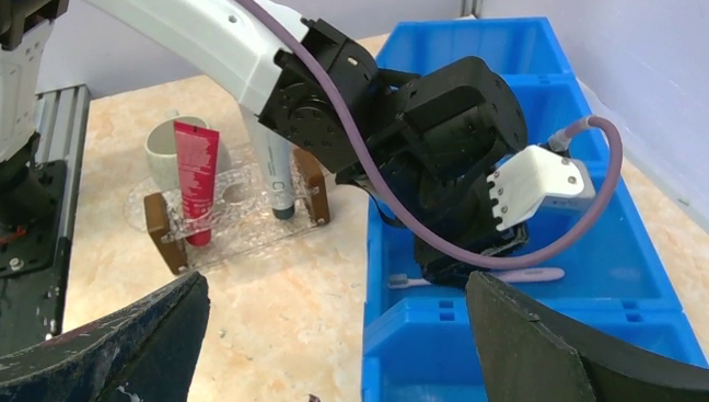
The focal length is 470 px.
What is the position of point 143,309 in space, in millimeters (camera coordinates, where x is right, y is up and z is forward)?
(-47, -24, 105)

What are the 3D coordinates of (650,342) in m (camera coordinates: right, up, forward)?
(0.219, -0.104, 0.344)

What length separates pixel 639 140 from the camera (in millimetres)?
634

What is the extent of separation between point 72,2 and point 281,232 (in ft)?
1.74

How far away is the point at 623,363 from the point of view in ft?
0.25

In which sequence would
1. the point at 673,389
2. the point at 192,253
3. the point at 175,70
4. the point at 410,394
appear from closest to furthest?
the point at 673,389 < the point at 410,394 < the point at 192,253 < the point at 175,70

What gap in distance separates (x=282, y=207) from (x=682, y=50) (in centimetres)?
49.4

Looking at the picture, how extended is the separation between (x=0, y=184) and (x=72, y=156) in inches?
6.95

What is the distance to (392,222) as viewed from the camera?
0.47m

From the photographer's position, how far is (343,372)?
1.437 feet

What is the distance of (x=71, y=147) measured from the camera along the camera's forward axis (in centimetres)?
70.2

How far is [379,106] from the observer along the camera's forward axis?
32.4 centimetres

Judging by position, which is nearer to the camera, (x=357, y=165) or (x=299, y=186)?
(x=357, y=165)

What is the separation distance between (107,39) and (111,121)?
0.15 meters

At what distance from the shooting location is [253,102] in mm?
316

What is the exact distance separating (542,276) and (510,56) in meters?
0.35

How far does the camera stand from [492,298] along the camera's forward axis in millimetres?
125

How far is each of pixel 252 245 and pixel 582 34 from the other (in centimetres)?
55.8

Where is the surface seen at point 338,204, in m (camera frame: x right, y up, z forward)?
(-0.020, -0.004, 0.589)

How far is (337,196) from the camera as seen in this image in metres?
0.60

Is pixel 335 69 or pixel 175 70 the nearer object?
pixel 335 69

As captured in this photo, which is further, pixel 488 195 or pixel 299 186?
pixel 299 186

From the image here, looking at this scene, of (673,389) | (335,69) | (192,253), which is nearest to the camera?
(673,389)
